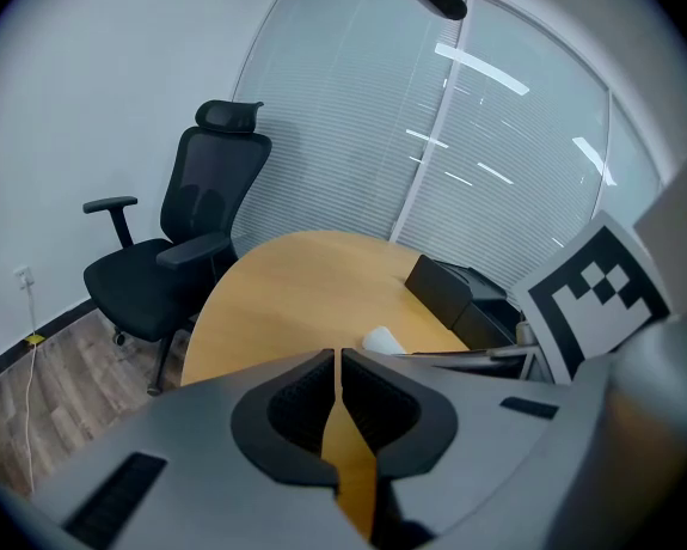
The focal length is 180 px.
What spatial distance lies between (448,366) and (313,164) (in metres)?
0.870

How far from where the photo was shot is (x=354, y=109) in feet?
1.966

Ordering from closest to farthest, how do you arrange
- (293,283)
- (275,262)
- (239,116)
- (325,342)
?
1. (325,342)
2. (293,283)
3. (275,262)
4. (239,116)

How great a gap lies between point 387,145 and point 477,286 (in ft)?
2.136

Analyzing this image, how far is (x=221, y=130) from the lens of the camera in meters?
0.525

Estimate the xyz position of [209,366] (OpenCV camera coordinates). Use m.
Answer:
(-0.104, 0.074, 0.115)

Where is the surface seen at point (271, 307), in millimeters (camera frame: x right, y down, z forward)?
(-82, 38, 197)

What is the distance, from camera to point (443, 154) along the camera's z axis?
0.603 metres

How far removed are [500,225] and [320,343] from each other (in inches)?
36.13

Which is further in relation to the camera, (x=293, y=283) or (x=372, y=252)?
(x=372, y=252)

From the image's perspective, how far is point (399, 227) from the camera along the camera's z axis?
0.753 meters

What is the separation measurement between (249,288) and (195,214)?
2.318 ft

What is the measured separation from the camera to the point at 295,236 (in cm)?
42.6

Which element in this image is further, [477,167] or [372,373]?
[477,167]

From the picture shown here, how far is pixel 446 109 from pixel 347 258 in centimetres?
77.3

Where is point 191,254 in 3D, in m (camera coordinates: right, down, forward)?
(-0.362, -0.046, 0.351)

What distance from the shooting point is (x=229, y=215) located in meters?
0.611

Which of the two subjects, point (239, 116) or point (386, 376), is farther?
point (239, 116)

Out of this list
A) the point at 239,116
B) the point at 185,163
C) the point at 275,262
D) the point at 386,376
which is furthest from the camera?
the point at 185,163

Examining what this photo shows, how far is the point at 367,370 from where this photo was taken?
0.269 ft

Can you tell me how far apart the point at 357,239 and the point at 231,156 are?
0.605 metres

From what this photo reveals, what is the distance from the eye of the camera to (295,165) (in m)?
0.747

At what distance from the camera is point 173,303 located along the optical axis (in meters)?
0.434
